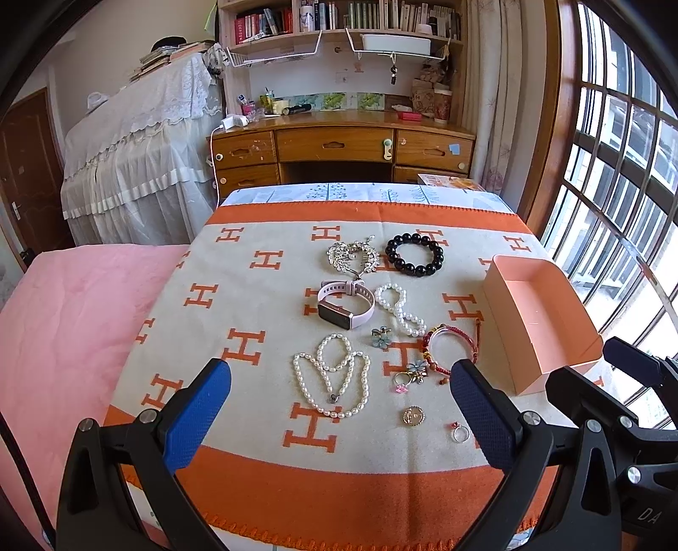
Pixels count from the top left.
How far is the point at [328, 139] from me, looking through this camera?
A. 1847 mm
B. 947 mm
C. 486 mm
B. 947 mm
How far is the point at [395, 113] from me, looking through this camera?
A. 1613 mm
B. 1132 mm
B. 1132 mm
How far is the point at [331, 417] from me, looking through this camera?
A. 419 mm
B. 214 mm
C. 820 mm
B. 214 mm
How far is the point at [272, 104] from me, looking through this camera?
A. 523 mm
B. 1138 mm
B. 1138 mm
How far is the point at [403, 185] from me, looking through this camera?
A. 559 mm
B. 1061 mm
A. 559 mm
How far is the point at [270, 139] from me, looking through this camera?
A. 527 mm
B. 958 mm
B. 958 mm
